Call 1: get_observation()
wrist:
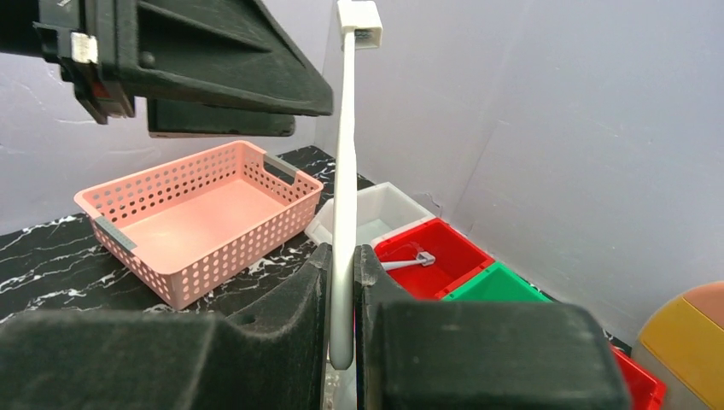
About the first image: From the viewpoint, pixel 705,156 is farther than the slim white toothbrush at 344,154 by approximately 32.5 cm.
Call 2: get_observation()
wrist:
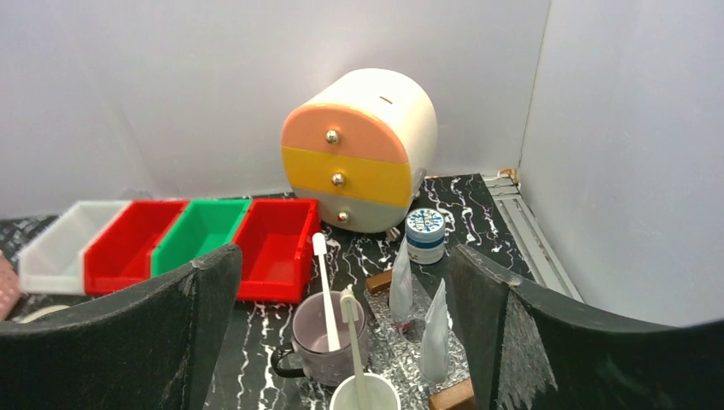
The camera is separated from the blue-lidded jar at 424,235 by 57.2 cm.
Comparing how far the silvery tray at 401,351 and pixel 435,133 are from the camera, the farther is pixel 435,133.
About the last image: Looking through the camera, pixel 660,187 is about 39.8 cm away.
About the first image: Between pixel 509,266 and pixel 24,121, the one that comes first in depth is pixel 24,121.
